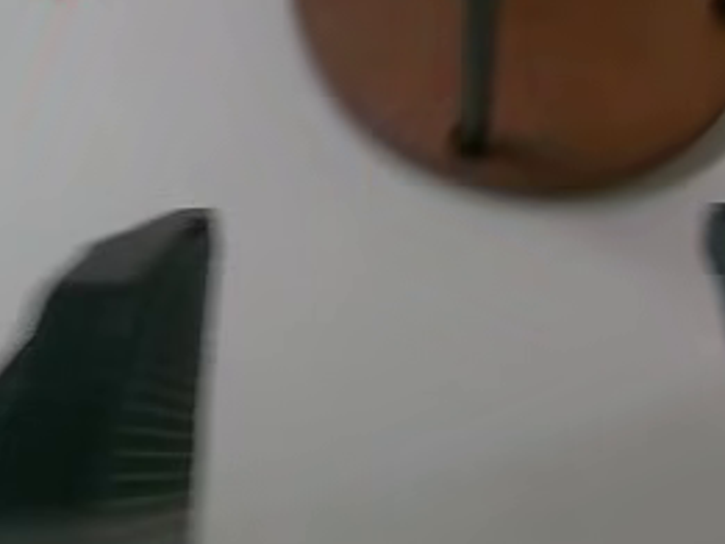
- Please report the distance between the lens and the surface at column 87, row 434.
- The surface at column 87, row 434 sits about 70mm away.
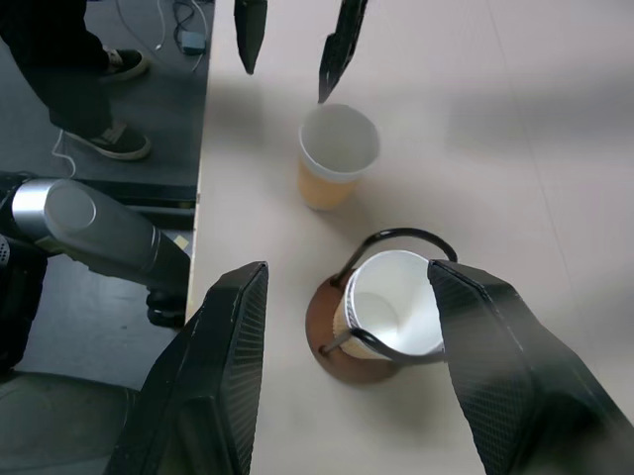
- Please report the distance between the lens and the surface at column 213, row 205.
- The surface at column 213, row 205 sits about 381mm away.
